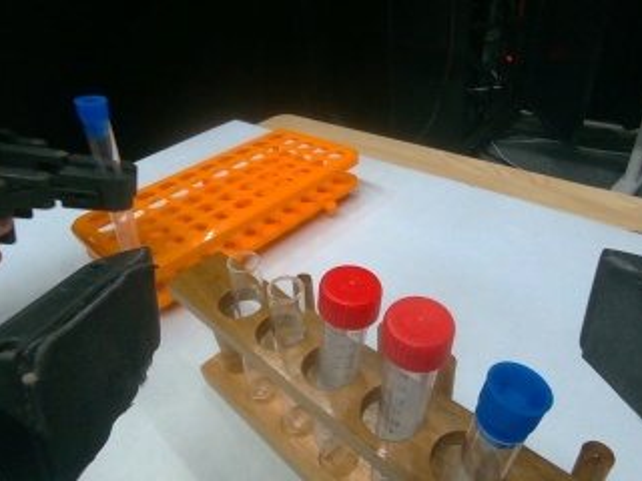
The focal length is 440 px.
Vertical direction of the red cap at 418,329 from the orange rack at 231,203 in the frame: down
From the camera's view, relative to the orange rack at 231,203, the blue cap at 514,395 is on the right.
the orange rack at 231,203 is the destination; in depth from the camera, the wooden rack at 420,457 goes farther
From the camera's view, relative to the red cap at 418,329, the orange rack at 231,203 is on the left.
